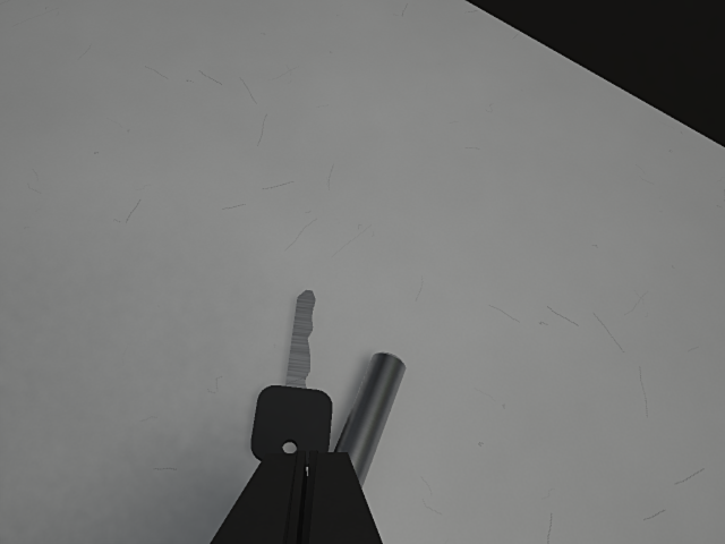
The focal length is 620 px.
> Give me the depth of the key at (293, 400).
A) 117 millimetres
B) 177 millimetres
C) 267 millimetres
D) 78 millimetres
B
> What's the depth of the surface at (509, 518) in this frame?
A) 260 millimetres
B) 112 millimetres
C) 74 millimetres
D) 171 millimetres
D
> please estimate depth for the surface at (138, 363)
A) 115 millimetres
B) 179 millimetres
B
